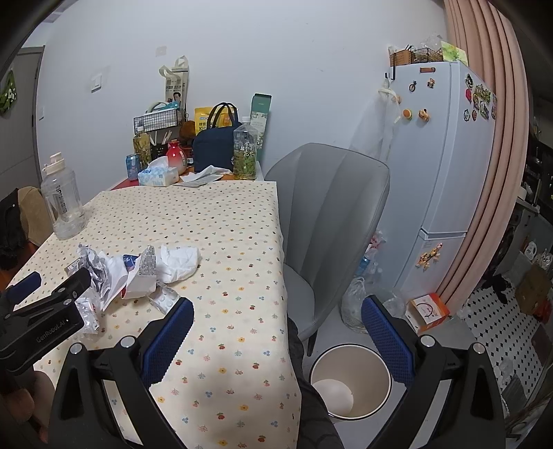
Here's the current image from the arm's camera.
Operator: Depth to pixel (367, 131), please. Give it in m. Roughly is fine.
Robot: approx. 1.03 m
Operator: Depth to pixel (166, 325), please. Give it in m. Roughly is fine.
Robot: approx. 0.08 m
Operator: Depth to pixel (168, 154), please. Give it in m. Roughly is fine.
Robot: approx. 0.73 m
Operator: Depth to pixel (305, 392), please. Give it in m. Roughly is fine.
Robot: approx. 0.27 m
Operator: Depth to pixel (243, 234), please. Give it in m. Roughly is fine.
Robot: approx. 0.43 m
